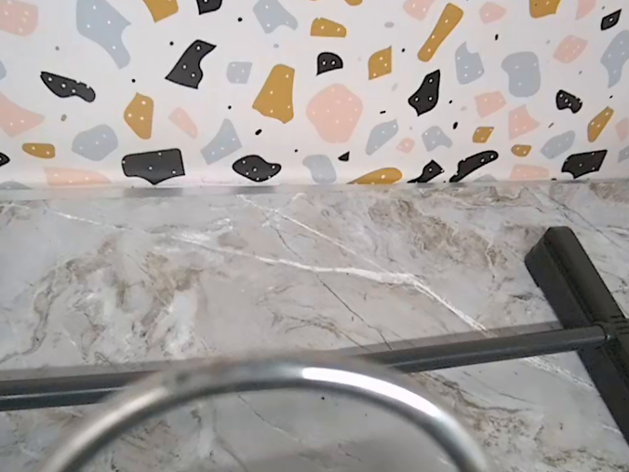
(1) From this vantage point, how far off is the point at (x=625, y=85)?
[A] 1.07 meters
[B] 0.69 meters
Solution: B
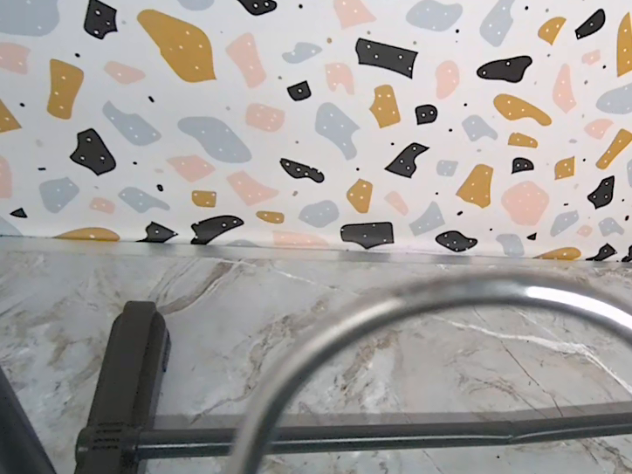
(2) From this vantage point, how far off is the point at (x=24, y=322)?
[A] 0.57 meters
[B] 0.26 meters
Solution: A
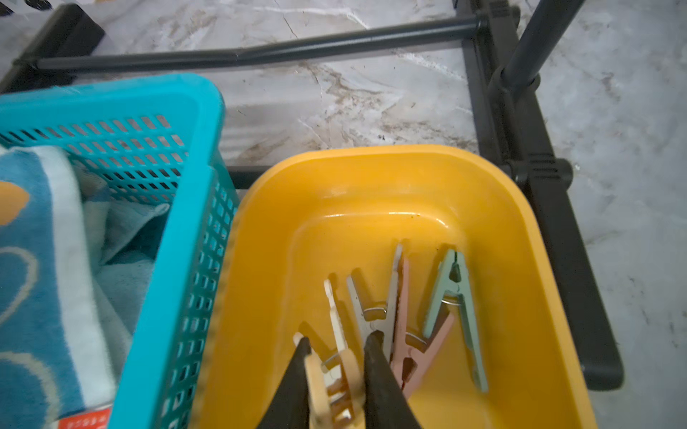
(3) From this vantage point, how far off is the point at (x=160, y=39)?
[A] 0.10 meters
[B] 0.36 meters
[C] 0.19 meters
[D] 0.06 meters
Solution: B
